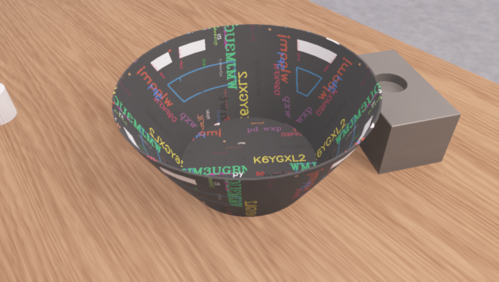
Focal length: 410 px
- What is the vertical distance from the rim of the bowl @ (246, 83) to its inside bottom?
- 67 mm
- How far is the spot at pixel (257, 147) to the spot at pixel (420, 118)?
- 117 mm
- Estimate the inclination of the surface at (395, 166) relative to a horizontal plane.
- 90°
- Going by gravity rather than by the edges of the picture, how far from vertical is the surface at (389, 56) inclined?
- 90°
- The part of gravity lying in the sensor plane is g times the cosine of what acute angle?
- 42°
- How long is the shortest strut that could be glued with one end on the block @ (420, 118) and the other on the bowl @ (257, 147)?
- 18 mm
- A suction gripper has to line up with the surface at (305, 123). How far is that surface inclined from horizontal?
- 62°
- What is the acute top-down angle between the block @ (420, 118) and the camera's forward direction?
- 13°
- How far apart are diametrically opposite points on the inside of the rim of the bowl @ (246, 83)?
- 164 mm
